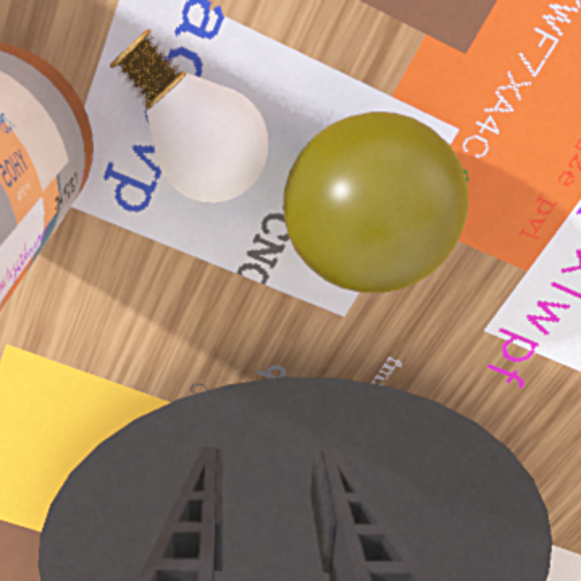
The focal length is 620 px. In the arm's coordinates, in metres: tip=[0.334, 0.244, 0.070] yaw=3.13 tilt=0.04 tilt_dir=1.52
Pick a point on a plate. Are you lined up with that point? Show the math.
Plate: at (268, 467)
Spot straight below the gripper: (252, 266)
Error right in the picture ≈ 0.009 m
Error up in the picture ≈ -0.098 m
Picture right, in the arm's axes = (cos(yaw), sin(yaw)) = (cos(3.13), sin(3.13)) = (-1.000, 0.012)
Picture up, in the arm's axes = (-sin(yaw), cos(yaw)) = (-0.012, -1.000)
Move = error right × picture right + error up × picture up = 0.009 × (-1.000, 0.012) + (-0.098) × (-0.012, -1.000) = (-0.008, 0.098) m
Target = tip + move = (0.334, 0.244) + (-0.008, 0.098) = (0.326, 0.342) m
Distance to move = √((-0.008)² + 0.098²) = 0.098 m
Lined up (within 0.02 m)? 0.098 ≥ 0.02, so no
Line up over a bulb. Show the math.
Bulb: at (196, 126)
Spot straight below the gripper: (252, 266)
Error right in the picture ≈ -0.020 m
Error up in the picture ≈ 0.061 m
Picture right, in the arm's axes = (cos(yaw), sin(yaw)) = (cos(3.13), sin(3.13)) = (-1.000, 0.012)
Picture up, in the arm's axes = (-sin(yaw), cos(yaw)) = (-0.012, -1.000)
Move = error right × picture right + error up × picture up = -0.020 × (-1.000, 0.012) + 0.061 × (-0.012, -1.000) = (0.019, -0.061) m
Target = tip + move = (0.334, 0.244) + (0.019, -0.061) = (0.353, 0.183) m
Distance to move = √(0.019² + (-0.061)²) = 0.064 m
Lined up to begin with (within 0.02 m)? 0.064 ≥ 0.02, so no
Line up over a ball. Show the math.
Ball: at (375, 202)
Spot straight below the gripper: (252, 266)
Error right in the picture ≈ 0.030 m
Error up in the picture ≈ 0.045 m
Picture right, in the arm's axes = (cos(yaw), sin(yaw)) = (cos(3.13), sin(3.13)) = (-1.000, 0.012)
Picture up, in the arm's axes = (-sin(yaw), cos(yaw)) = (-0.012, -1.000)
Move = error right × picture right + error up × picture up = 0.030 × (-1.000, 0.012) + 0.045 × (-0.012, -1.000) = (-0.031, -0.045) m
Target = tip + move = (0.334, 0.244) + (-0.031, -0.045) = (0.303, 0.199) m
Distance to move = √((-0.031)² + (-0.045)²) = 0.055 m
Lined up to begin with (within 0.02 m)? 0.055 ≥ 0.02, so no
